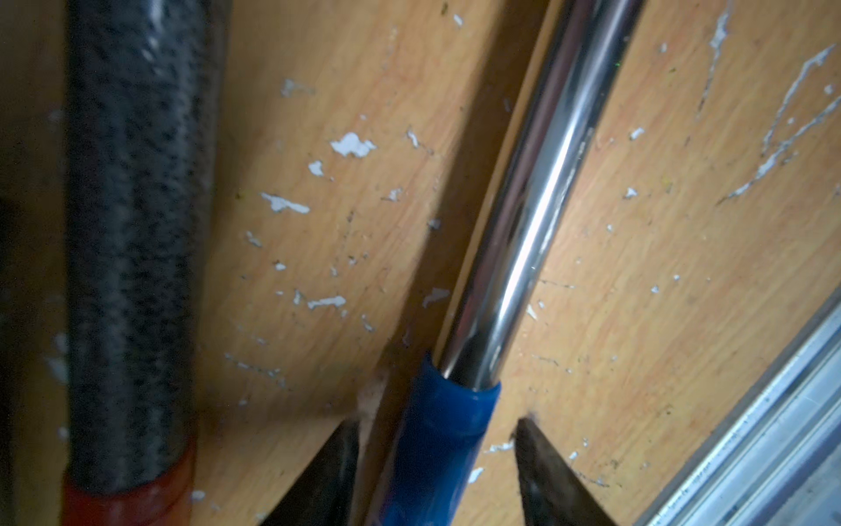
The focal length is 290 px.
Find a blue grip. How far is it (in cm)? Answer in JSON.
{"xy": [446, 433], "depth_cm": 8.2}
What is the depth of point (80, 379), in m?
0.06
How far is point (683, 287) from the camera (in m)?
0.12
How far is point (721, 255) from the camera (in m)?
0.12
